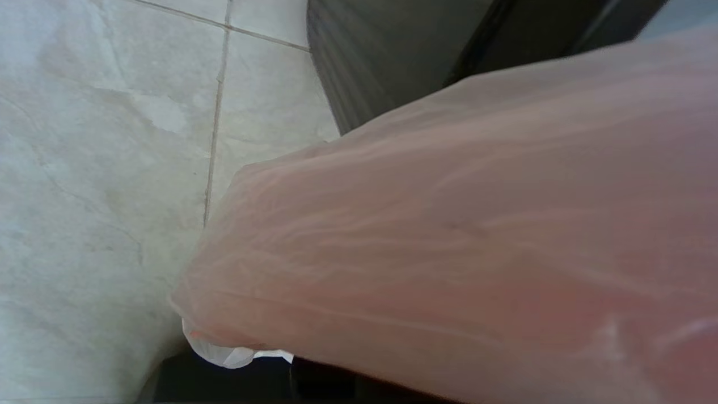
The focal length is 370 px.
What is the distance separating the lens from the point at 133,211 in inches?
14.99

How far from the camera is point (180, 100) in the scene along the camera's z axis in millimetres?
326

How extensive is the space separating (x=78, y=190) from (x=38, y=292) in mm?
158

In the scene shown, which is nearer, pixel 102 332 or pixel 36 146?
pixel 36 146

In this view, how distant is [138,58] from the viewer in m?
0.303

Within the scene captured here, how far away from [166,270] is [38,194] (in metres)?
0.144

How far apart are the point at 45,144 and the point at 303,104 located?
0.776ft

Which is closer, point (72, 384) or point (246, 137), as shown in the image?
point (246, 137)

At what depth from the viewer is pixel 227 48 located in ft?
1.001

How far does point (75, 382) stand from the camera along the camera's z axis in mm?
519

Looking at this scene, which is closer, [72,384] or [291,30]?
[291,30]

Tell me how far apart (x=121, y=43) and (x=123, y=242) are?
0.690ft

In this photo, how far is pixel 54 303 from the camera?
0.429m

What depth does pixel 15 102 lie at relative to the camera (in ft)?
1.017

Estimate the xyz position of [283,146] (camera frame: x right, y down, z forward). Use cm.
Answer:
(-7.4, -5.4, 36.2)

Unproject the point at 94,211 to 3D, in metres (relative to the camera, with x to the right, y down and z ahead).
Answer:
(-0.271, 0.010, 0.374)

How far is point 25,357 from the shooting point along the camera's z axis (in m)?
0.472

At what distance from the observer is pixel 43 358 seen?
18.85 inches

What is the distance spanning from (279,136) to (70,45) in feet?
0.579

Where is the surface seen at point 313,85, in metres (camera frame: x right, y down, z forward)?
(-0.041, -0.103, 0.329)

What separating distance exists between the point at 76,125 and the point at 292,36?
21.0 centimetres
